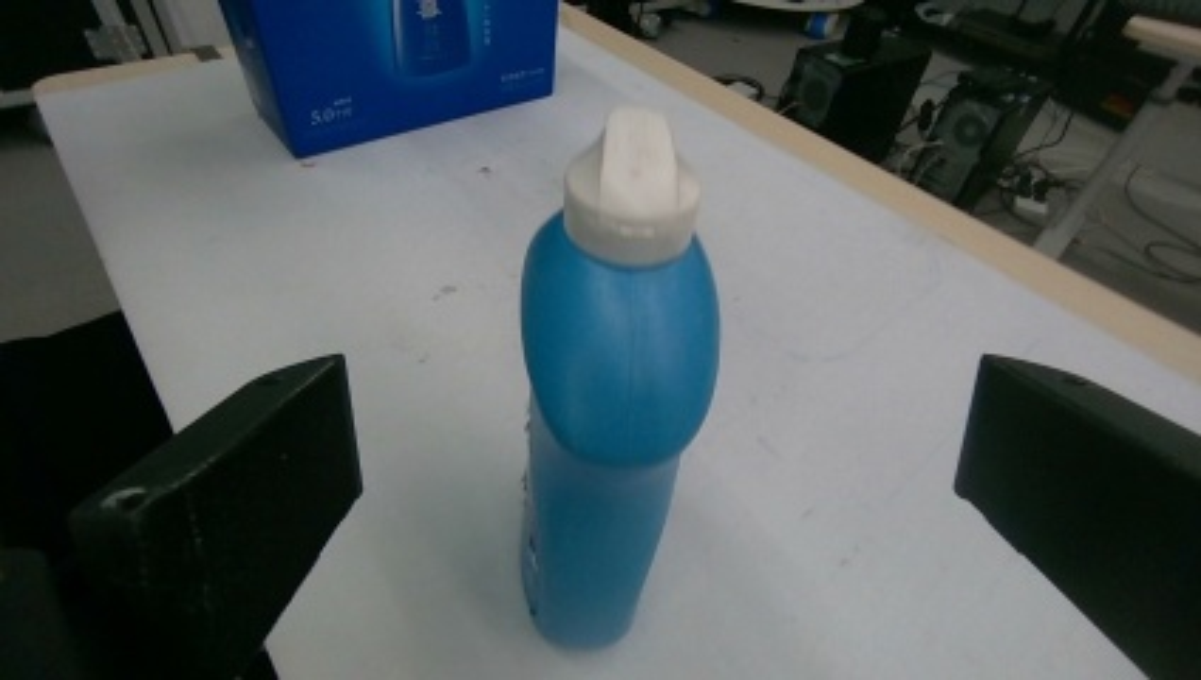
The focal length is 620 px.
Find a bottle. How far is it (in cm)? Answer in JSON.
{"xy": [618, 293], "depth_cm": 13.4}
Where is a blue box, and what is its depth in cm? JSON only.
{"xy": [363, 69], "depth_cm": 46.2}
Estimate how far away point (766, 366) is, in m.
0.363
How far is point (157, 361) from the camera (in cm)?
32.9
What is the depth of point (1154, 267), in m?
1.681
